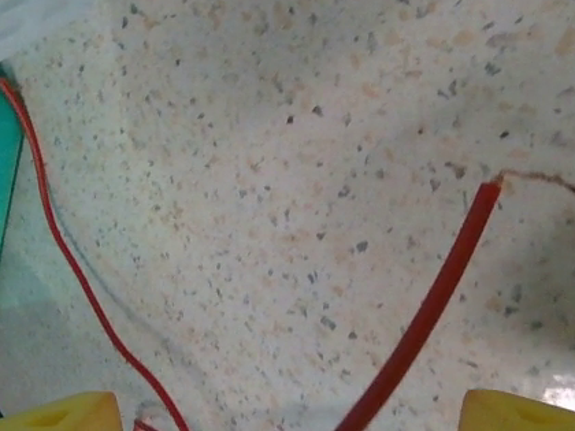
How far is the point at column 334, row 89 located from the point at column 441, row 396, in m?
0.071

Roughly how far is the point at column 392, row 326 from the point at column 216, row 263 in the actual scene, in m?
0.062

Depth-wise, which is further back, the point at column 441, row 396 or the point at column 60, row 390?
point at column 60, row 390

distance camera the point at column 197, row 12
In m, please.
0.125

